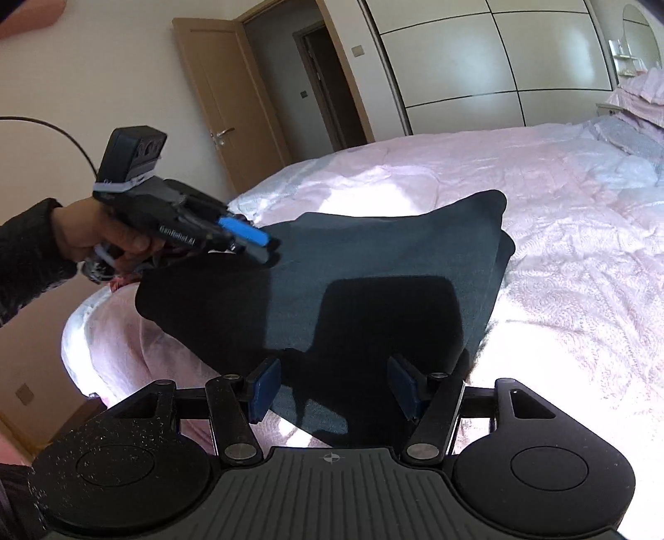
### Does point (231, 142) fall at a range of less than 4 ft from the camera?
No

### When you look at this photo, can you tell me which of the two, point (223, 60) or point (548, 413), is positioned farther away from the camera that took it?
Point (223, 60).

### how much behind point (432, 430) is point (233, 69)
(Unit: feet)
Close to 6.4 ft.

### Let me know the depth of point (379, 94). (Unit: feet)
Its depth is about 6.8 ft.

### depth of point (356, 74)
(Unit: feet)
I'd estimate 6.7 ft.

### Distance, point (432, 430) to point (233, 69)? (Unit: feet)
~9.3 ft

